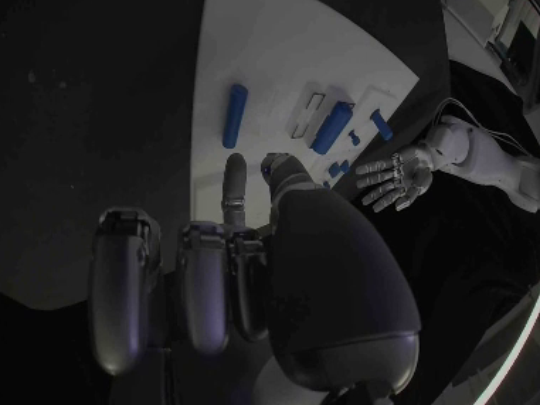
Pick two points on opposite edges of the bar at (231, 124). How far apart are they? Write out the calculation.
Physical size ≈ 4.8 cm
Edges: (227, 148), (240, 85)
Size in pixels = √((240 - 227)² + (148 - 85)²) = 64 px
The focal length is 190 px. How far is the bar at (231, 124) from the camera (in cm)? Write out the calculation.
Depth = focal length × physical size / size in pixels = 190 × 4.8 / 64 = 14.2 cm
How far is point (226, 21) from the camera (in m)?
0.10
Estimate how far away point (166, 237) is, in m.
0.28
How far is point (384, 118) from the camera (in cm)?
32.3
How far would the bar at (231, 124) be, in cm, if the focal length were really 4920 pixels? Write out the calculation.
Depth = focal length × physical size / size in pixels = 4920 × 4.8 / 64 = 369.0 cm
